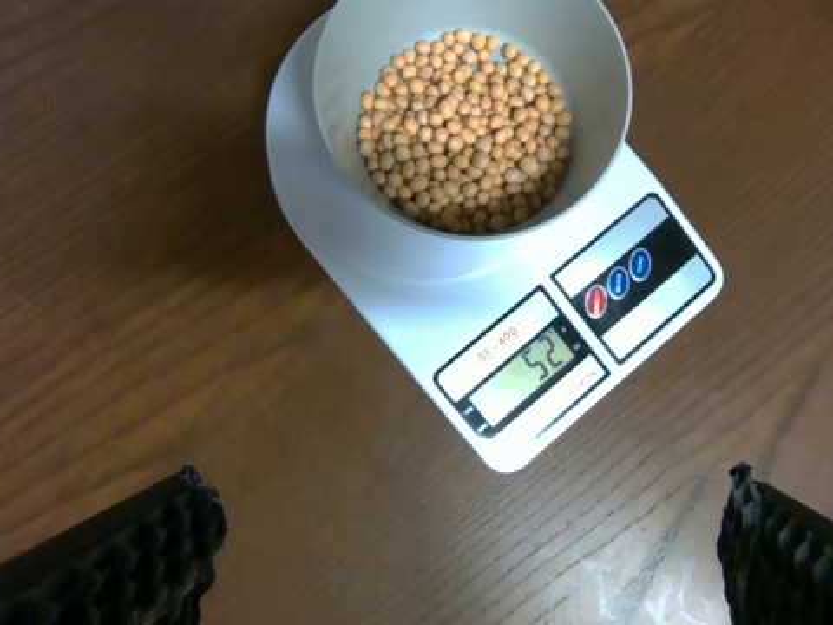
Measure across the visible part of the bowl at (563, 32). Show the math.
Actual size ~ 11.6 cm
Edge pixels: (318, 119), (629, 119)
Size in the image = 629 - 318 = 311 px
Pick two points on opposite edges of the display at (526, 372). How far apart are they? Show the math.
Actual size ~ 5.2 cm
Edge pixels: (480, 414), (563, 340)
Size in the image = sqrt((563 - 480)**2 + (414 - 340)**2) = 111 px
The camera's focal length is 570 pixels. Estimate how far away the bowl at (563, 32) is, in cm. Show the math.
Depth = focal length * actual size / size in the image = 570 * 11.6 / 311 = 21.3 cm
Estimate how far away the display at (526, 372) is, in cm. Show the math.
Depth = focal length * actual size / size in the image = 570 * 5.2 / 111 = 26.7 cm
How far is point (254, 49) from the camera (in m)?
0.290
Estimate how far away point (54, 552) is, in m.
0.066
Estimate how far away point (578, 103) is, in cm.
24.3
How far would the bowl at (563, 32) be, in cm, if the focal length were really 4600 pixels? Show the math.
Depth = focal length * actual size / size in the image = 4600 * 11.6 / 311 = 171.6 cm
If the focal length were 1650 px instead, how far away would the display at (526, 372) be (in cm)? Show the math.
Depth = focal length * actual size / size in the image = 1650 * 5.2 / 111 = 77.3 cm
